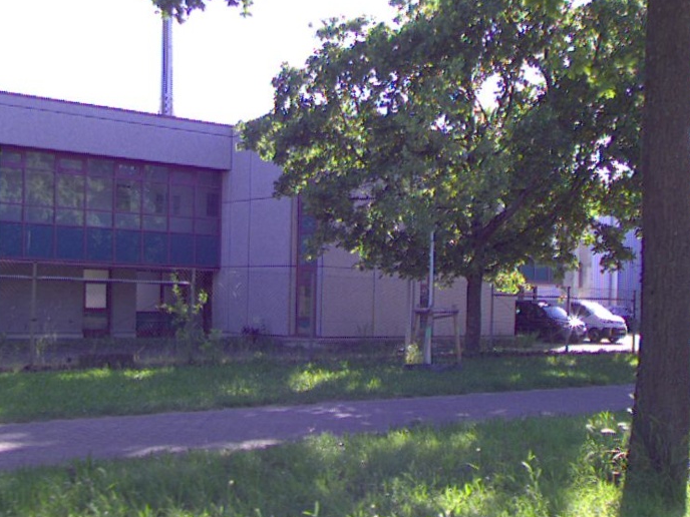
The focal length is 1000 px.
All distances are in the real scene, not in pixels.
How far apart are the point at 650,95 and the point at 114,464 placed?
4901 mm

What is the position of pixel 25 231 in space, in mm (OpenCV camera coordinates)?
(-10786, -854, 32933)

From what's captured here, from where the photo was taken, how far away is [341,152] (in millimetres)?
25348

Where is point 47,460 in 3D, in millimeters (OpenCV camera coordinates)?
(-2324, 1511, 7547)

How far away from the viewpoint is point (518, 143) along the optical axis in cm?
2042

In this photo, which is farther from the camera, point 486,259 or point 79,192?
point 79,192

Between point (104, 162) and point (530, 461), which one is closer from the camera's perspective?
point (530, 461)

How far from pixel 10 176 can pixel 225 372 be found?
22794 millimetres

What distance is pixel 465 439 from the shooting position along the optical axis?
916 centimetres

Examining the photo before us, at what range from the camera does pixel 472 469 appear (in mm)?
7626

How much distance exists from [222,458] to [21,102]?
27.3 m

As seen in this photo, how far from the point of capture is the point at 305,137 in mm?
25175

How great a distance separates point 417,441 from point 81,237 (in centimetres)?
2749

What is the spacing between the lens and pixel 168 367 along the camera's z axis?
15.7m

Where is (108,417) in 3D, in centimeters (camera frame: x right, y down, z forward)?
(-241, 155, 991)

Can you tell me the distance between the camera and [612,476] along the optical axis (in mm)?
7638

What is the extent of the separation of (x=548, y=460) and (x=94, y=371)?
27.4ft

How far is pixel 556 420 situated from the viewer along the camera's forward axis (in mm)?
10513

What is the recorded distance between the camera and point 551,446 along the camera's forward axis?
29.0ft

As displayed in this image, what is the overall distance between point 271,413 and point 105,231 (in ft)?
82.9

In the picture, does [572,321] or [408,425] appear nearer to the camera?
[408,425]

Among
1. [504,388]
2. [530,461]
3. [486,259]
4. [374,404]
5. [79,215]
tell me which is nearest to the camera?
[530,461]

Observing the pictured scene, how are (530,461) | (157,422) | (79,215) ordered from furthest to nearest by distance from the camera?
(79,215), (157,422), (530,461)
